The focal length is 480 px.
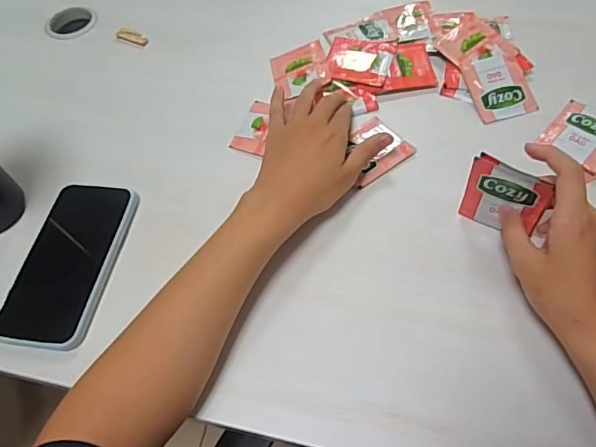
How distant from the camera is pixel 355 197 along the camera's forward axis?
18.38 inches

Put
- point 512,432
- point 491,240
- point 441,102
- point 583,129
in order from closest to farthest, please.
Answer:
point 512,432, point 491,240, point 583,129, point 441,102

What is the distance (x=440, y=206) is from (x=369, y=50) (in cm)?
21.0

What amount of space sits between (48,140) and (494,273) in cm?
48.5

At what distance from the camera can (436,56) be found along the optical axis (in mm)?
545

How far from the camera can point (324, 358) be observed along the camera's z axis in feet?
1.292

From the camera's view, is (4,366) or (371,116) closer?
(4,366)

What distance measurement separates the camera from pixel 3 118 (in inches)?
20.48

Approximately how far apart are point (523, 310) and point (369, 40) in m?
0.352

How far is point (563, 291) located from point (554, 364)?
6.5cm

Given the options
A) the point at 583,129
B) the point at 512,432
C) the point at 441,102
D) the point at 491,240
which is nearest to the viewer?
the point at 512,432

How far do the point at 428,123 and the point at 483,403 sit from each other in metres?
0.286

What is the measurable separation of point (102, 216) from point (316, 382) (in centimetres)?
33.8

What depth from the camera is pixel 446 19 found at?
57.2 centimetres

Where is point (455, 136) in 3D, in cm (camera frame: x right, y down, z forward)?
(16.6, -9.1, 49.5)

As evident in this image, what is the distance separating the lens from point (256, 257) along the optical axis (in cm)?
39.9

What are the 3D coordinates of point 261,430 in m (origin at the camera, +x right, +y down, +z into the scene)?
(-0.027, 0.160, 0.369)

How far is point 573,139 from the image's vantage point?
46.5 cm

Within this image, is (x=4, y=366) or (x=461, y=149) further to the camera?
(x=461, y=149)

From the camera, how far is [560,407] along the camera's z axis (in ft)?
1.147

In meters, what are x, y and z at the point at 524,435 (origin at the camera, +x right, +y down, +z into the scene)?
(0.170, 0.159, 0.349)

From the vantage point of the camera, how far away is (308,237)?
445 mm

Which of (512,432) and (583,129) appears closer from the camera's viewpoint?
(512,432)
